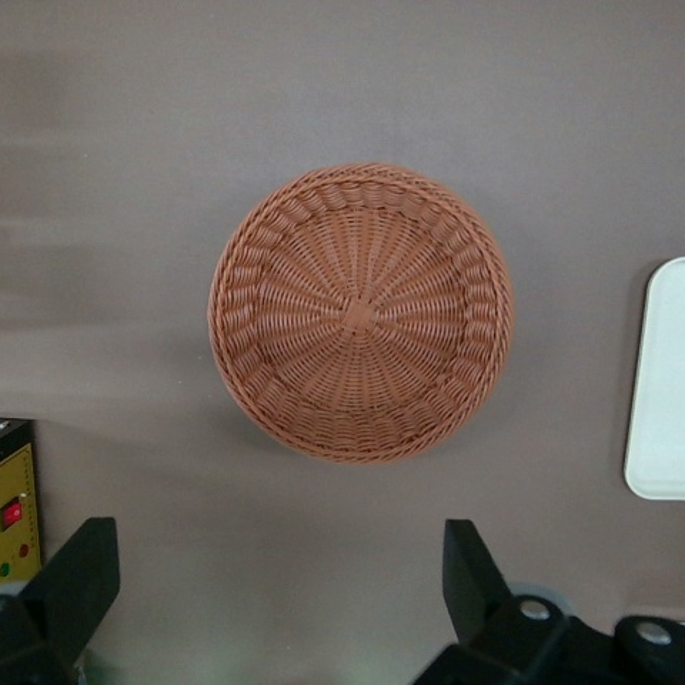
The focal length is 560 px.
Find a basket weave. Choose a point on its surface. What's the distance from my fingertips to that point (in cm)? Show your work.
Where the fingertips would meet: at (285, 527), depth ≈ 16.3 cm
Basket weave: at (361, 303), depth ≈ 57.5 cm
Ahead = object depth - fingertip depth = 57.5 - 16.3 = 41.2 cm
Right of the fingertips ≈ 4.9 cm
Down from the fingertips ≈ -10.1 cm
Distance = sqrt(ahead^2 + right^2 + down^2) = sqrt(41.2^2 + 4.9^2 + (-10.1)^2) = 42.7 cm
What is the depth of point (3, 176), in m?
0.572
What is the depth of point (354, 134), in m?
0.549
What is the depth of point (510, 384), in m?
0.596
